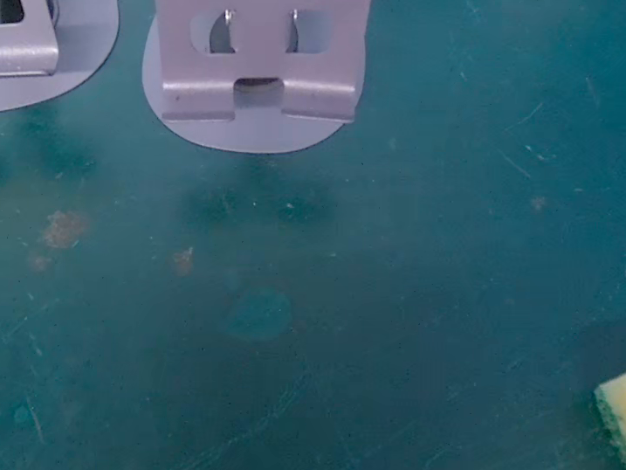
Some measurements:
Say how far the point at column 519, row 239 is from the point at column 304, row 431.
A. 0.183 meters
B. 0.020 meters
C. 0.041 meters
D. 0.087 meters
D
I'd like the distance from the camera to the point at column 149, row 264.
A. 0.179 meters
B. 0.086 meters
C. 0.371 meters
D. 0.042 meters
A
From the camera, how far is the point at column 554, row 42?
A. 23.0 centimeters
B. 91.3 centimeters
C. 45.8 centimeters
A
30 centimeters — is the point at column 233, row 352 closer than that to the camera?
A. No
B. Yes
B
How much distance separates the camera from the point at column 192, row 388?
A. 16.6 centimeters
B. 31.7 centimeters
A
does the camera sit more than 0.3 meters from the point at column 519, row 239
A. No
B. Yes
A
